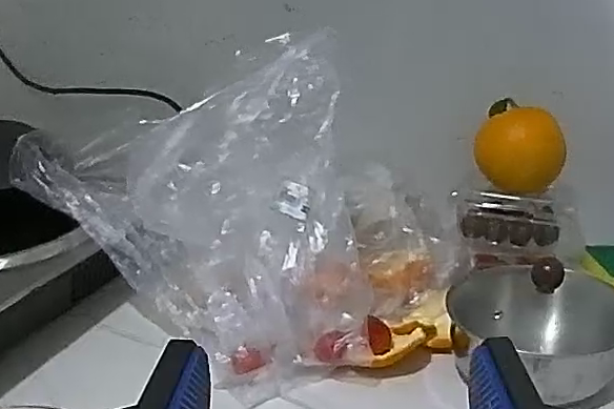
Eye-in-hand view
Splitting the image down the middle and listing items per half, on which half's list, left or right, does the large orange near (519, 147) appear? Right
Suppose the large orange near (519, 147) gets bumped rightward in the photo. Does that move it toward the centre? No
